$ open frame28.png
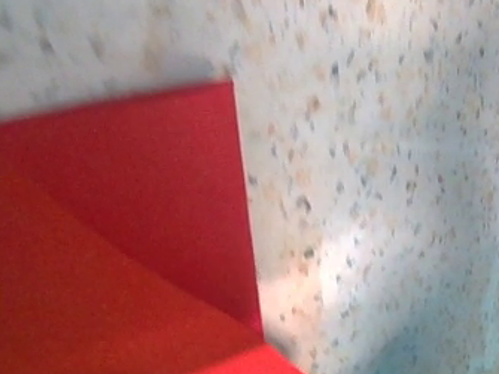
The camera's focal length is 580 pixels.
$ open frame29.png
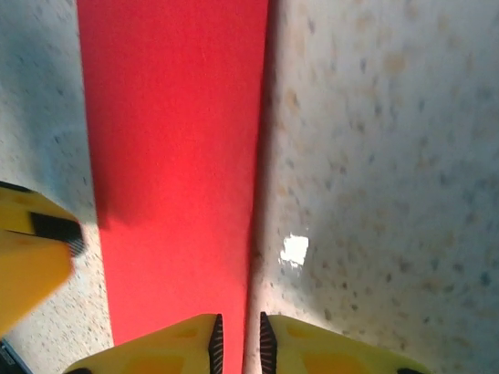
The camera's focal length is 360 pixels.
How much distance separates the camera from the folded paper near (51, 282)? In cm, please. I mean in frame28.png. I'd say 7.7 cm.
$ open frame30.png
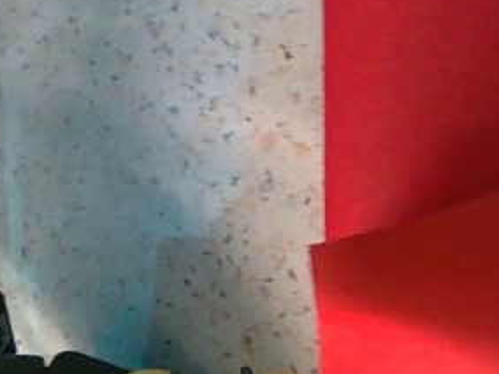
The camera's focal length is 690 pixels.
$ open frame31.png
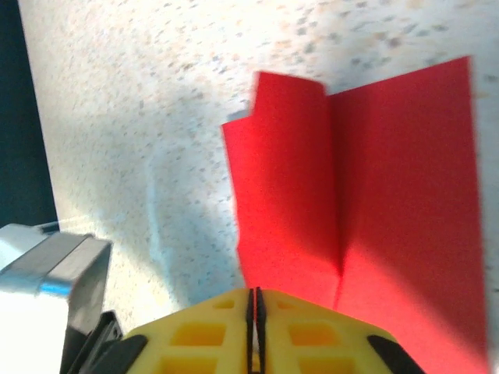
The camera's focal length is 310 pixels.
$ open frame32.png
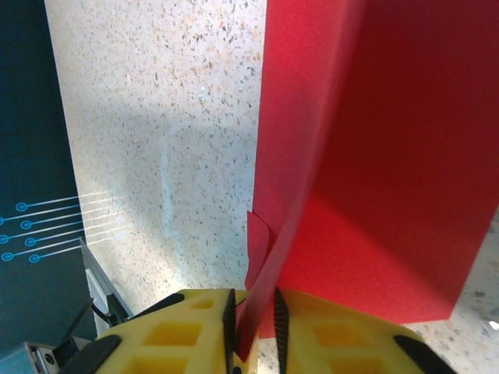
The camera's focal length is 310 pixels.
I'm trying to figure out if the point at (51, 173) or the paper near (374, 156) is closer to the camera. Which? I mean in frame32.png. I'd say the paper near (374, 156).
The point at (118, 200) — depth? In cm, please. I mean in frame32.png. About 36.3 cm.
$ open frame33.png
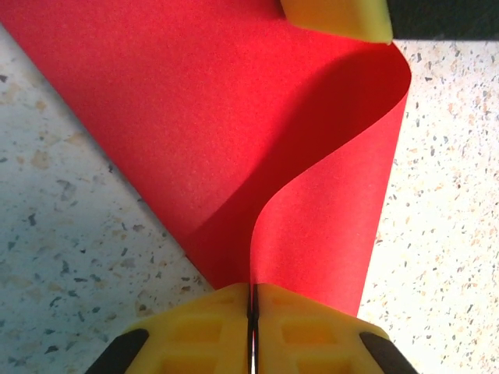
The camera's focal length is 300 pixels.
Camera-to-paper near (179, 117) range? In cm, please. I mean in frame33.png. The camera is 8.0 cm from the paper near (179, 117).
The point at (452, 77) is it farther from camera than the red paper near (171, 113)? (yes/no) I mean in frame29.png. No.
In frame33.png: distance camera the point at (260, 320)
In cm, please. About 6.7 cm from the camera.
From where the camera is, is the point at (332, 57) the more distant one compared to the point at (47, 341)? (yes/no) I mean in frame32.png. No.
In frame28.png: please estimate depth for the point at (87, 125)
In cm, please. Somewhere near 8.1 cm.
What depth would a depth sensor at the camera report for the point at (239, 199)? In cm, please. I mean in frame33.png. It's 9.1 cm away.
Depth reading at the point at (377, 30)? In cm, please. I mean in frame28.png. The depth is 12.4 cm.
